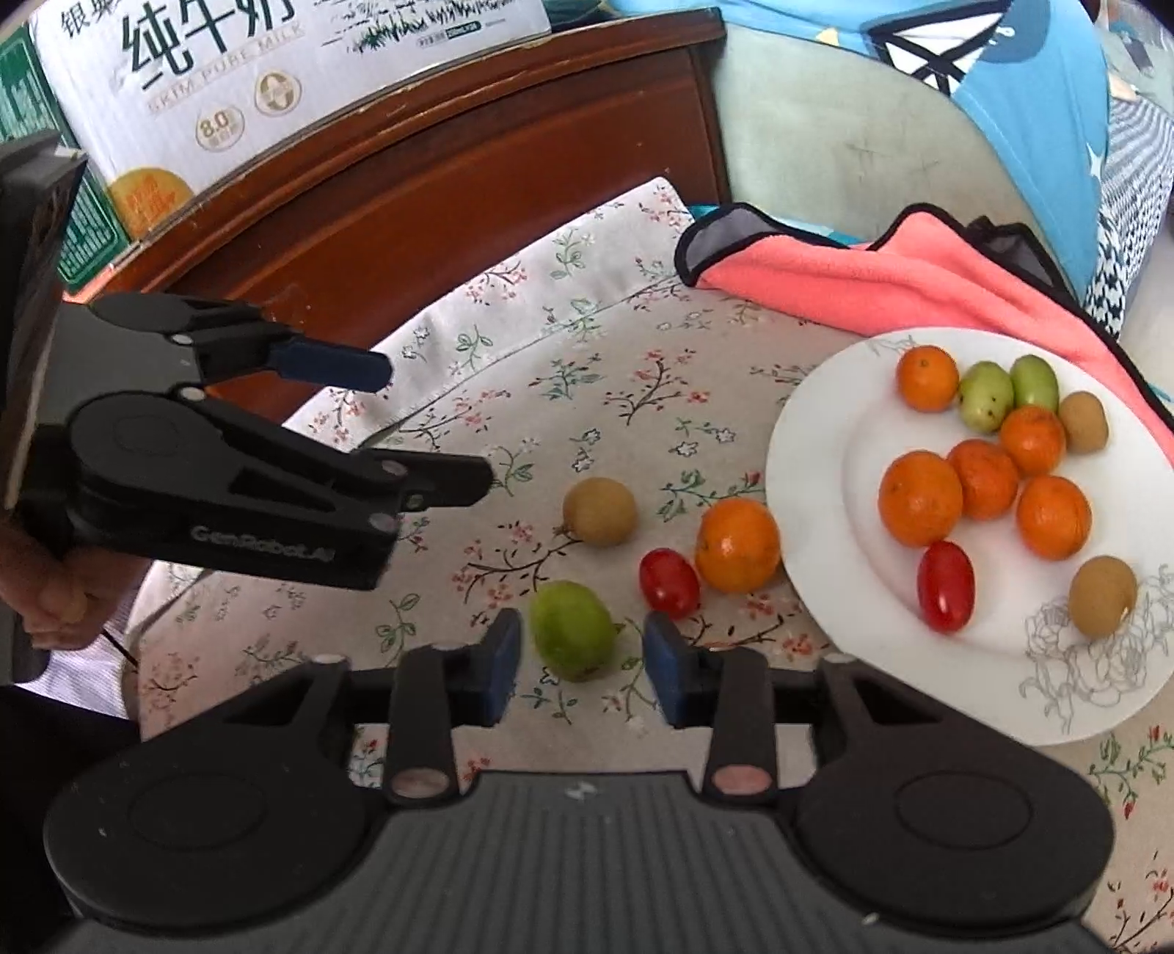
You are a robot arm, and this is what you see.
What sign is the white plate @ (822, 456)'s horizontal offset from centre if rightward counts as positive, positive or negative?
positive
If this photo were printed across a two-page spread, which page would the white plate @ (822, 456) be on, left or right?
right
